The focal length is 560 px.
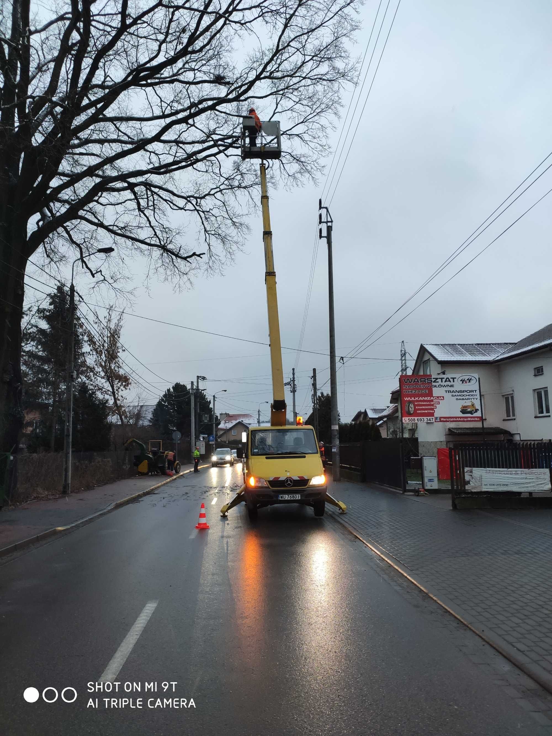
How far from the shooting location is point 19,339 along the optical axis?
16172 millimetres

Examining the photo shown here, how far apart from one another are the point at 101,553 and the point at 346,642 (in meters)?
5.41

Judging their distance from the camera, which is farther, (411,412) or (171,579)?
(411,412)

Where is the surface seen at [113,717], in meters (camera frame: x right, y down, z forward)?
(-1.03, 2.21, 3.53)

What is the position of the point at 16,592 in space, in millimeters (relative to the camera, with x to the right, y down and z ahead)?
(-3074, 2666, 6590)

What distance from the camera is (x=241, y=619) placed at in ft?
17.8

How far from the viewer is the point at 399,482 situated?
1884 centimetres

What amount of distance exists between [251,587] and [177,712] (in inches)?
124

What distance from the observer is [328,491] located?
64.5 feet

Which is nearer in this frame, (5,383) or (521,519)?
(521,519)

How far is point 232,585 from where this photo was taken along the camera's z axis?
673cm

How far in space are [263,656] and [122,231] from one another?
1686 centimetres

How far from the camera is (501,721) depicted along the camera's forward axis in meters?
3.42

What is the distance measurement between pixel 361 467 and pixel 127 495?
10.3 m

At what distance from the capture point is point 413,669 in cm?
417

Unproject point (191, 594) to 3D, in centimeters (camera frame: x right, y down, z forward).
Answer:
(-97, 258, 634)

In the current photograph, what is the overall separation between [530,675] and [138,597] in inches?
158

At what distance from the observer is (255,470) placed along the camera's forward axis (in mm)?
12125

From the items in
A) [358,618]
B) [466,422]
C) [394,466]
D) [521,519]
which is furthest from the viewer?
[466,422]

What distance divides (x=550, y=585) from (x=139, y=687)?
15.8ft

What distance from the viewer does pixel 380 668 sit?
13.7ft

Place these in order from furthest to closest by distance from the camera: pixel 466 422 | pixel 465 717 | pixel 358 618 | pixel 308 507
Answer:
1. pixel 466 422
2. pixel 308 507
3. pixel 358 618
4. pixel 465 717
